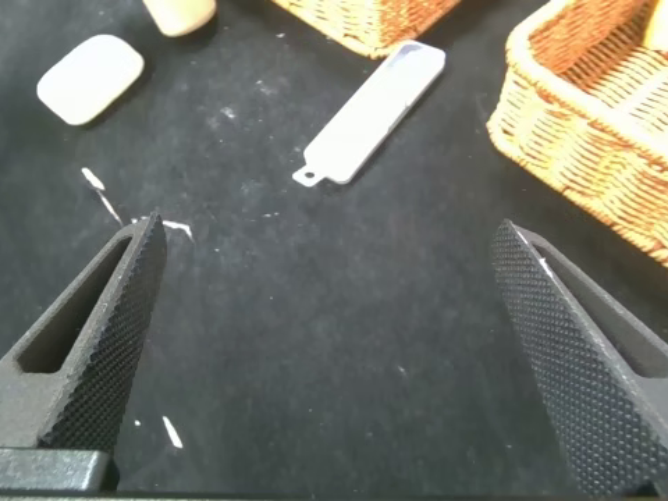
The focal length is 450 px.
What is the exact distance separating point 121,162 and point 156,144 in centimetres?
3.1

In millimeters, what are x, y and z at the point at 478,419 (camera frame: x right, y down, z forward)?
(72, 86, 234)

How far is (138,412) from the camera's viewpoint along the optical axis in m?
0.258

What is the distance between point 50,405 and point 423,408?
0.202 m

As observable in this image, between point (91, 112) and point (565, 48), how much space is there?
353 mm

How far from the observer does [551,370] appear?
0.316ft

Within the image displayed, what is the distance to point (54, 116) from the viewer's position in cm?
38.1

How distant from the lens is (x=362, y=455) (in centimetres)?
23.3

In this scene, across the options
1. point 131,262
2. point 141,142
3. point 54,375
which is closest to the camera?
point 54,375

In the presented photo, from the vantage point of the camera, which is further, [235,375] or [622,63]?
[622,63]

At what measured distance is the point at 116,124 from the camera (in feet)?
1.201

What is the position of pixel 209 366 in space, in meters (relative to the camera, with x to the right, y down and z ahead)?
(-0.075, 0.070, 0.264)

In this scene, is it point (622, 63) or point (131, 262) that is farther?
point (622, 63)

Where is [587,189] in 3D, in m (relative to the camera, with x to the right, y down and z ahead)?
(0.142, -0.034, 0.265)

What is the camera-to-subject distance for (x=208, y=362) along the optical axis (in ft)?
0.872

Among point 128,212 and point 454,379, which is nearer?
point 454,379

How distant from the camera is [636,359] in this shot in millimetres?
85

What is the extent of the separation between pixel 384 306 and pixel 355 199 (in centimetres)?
7.6

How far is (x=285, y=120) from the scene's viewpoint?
34.0cm

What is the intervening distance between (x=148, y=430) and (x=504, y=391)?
198mm

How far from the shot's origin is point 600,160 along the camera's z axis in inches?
9.64

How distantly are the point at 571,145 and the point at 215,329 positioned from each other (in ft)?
0.747

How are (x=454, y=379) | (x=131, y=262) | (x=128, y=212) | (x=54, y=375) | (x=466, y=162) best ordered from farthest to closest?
(x=128, y=212) → (x=466, y=162) → (x=454, y=379) → (x=131, y=262) → (x=54, y=375)
